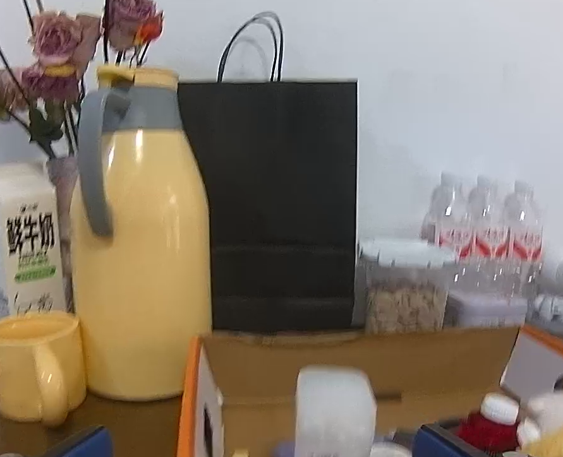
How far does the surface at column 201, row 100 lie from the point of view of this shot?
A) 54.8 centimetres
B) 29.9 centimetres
A)
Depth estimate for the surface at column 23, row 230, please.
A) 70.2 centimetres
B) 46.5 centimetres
B)
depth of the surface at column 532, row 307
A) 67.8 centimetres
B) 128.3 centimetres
A)
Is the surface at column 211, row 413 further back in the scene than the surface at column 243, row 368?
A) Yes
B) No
B)
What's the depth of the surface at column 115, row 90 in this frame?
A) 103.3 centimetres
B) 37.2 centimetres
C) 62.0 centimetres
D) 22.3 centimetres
B)
